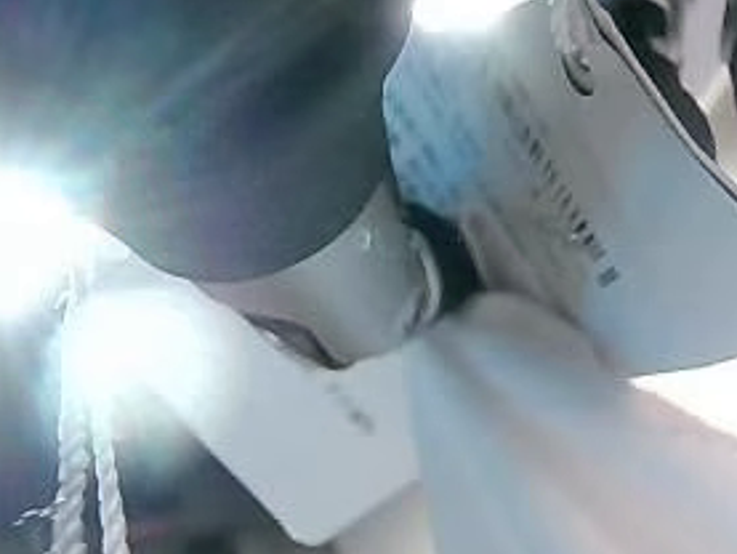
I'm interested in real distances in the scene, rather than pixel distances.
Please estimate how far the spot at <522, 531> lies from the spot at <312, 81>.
approximately 7.1 centimeters
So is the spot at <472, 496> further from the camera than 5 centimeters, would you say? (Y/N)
Y
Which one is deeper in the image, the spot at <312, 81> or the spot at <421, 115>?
the spot at <421, 115>
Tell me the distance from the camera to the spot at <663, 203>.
approximately 10.8 centimeters
